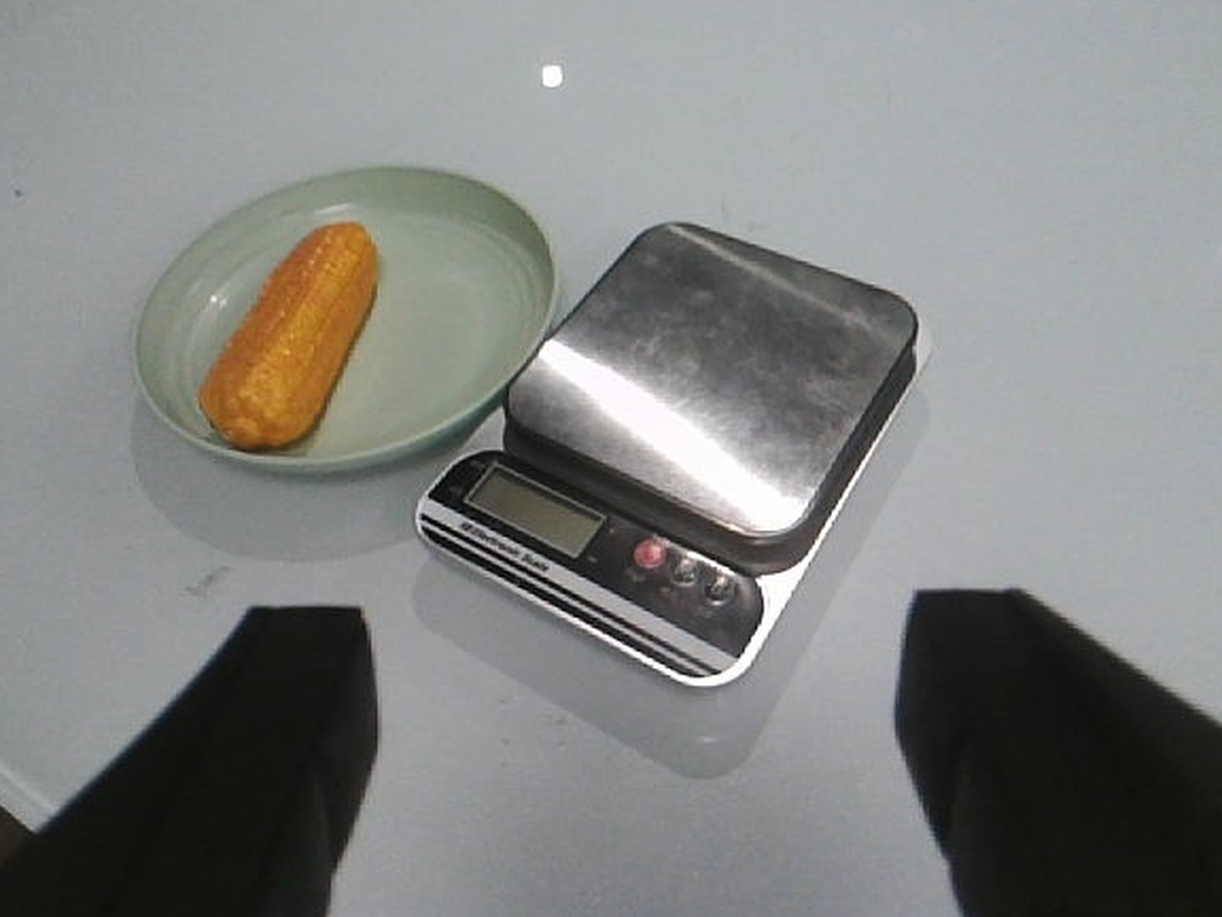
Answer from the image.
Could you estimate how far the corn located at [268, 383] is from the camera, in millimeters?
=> roughly 439 millimeters
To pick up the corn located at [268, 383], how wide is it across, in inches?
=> roughly 1.8 inches
